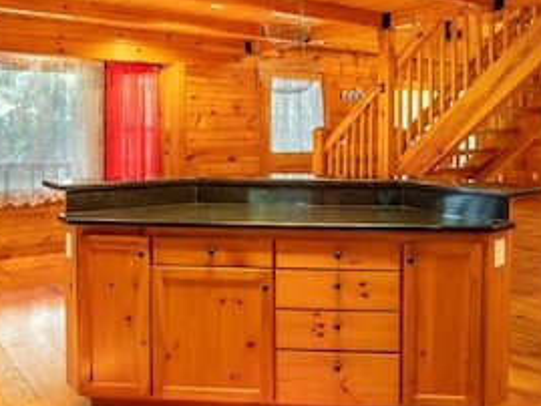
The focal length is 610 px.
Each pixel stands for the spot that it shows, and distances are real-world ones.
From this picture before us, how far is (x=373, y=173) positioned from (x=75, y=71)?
339 centimetres

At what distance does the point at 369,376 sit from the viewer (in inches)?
114

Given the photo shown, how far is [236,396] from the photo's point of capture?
9.99ft

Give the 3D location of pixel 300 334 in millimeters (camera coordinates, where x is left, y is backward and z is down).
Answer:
(-158, -2950, 602)

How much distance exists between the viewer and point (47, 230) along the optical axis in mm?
6963

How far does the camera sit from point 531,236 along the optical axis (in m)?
7.24

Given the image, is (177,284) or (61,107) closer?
(177,284)

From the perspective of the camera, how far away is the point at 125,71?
6.97 meters

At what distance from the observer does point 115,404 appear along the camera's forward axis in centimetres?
327

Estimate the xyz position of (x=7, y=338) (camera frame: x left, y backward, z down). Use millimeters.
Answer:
(1635, -4388, 838)

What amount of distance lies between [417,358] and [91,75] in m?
5.22

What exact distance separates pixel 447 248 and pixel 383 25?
3.44m

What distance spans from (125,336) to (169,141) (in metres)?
4.48

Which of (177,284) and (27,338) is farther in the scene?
(27,338)

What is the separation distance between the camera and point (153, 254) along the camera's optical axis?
3.03 meters

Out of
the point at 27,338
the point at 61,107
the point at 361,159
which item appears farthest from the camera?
the point at 61,107

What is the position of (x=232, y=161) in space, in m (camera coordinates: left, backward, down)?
(0.43, -7.78, -0.53)

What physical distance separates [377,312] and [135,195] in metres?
1.52

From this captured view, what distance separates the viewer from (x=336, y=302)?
9.47ft

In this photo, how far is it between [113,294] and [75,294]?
0.19 m

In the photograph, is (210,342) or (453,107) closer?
(210,342)

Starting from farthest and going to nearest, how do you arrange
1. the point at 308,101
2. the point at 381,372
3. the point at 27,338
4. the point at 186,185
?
the point at 308,101
the point at 27,338
the point at 186,185
the point at 381,372

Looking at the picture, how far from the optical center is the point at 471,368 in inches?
109
